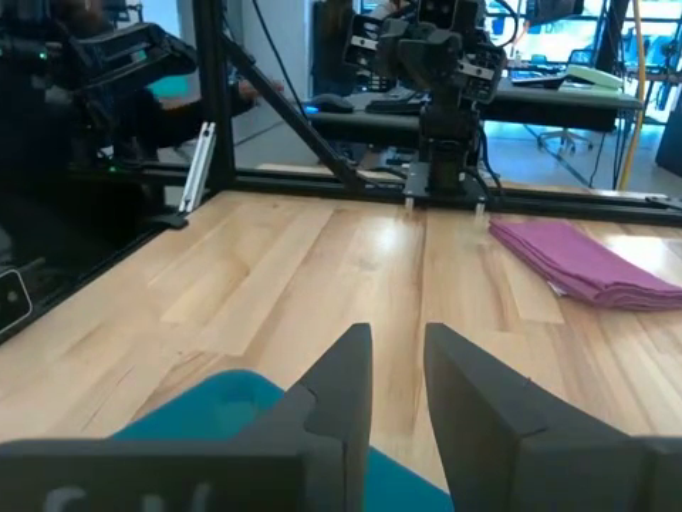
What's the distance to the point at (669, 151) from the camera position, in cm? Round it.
422 centimeters.
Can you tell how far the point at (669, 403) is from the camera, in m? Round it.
0.32 meters.
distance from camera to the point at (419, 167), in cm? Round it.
78 centimeters.
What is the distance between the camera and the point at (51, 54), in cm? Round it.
72 centimeters.
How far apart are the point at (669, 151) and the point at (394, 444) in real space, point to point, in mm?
5138 millimeters.
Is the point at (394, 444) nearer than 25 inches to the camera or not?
Yes.
